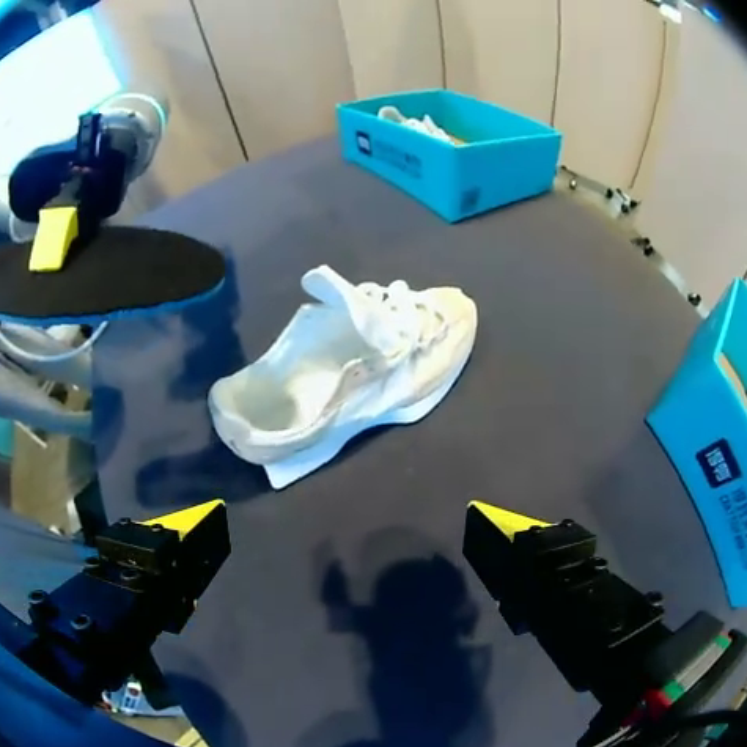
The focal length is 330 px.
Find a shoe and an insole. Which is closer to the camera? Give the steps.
Shoe: at (408, 353), depth ≈ 26.4 cm
Insole: at (128, 271), depth ≈ 13.7 cm
Depths: 13.7 < 26.4
Answer: insole
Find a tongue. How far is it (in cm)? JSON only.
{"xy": [368, 321], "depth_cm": 21.6}
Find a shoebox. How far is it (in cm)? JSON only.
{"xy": [505, 158], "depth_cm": 39.1}
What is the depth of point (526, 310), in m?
0.376
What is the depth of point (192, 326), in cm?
44.5
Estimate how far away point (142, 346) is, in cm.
44.5
